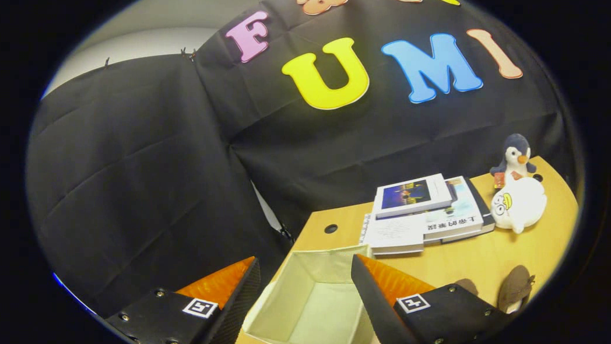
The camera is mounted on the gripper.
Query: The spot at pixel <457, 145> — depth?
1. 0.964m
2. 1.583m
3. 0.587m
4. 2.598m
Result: 3
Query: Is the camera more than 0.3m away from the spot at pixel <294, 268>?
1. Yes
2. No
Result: 1
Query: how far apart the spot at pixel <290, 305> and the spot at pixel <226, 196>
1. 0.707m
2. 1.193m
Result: 1
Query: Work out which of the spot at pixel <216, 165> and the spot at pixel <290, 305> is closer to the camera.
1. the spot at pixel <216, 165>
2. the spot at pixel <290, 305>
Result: 2
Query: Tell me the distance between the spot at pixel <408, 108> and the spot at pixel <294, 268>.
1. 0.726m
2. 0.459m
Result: 1
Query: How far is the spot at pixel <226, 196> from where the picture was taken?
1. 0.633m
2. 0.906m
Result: 2
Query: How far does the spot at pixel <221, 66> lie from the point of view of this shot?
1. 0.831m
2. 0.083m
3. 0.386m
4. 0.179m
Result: 1
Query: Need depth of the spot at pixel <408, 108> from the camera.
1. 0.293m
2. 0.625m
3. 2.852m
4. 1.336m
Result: 2
